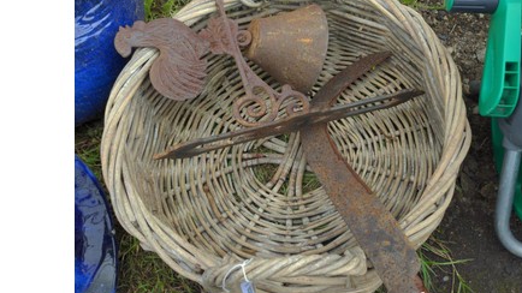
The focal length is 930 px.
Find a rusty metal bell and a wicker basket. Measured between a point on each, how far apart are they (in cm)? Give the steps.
Rusty metal bell: at (291, 46), depth: about 129.4 cm
Wicker basket: at (274, 172), depth: about 140.7 cm
Gap in the image plane: about 18.2 cm
Depth gap = 140.7 - 129.4 = 11.3 cm
Total distance = sqrt(gap in the image plane^2 + depth gap^2) = sqrt(18.2^2 + 11.3^2) = 21.4 cm
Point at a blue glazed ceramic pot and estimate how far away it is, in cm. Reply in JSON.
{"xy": [92, 268], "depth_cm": 131.2}
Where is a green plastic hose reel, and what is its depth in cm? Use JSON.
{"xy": [503, 90], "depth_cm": 119.4}
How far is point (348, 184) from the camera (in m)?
1.23
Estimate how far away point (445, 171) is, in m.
1.17
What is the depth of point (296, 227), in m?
1.35
